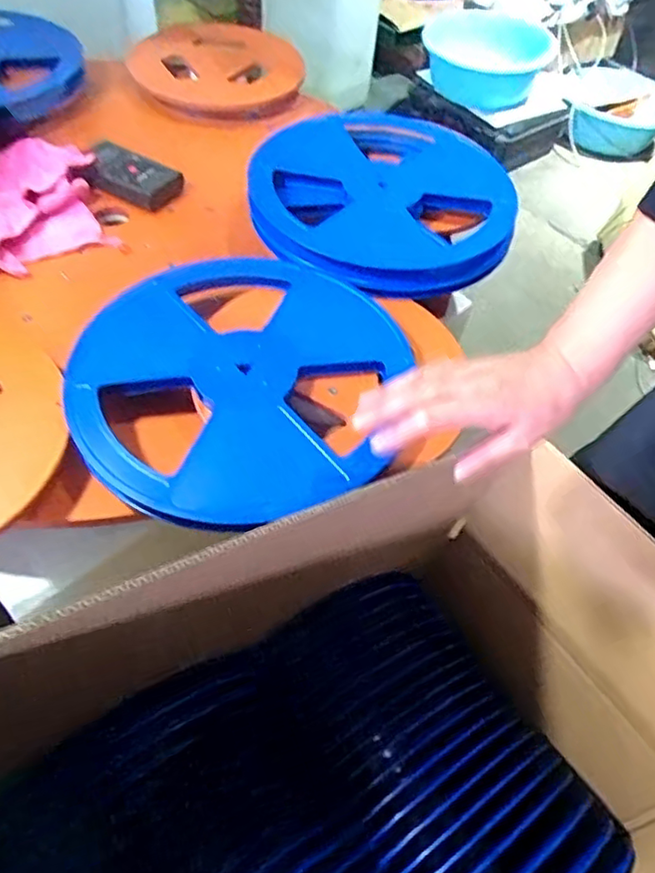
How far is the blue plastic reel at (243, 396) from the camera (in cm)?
61.2
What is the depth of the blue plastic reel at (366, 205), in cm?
79.0
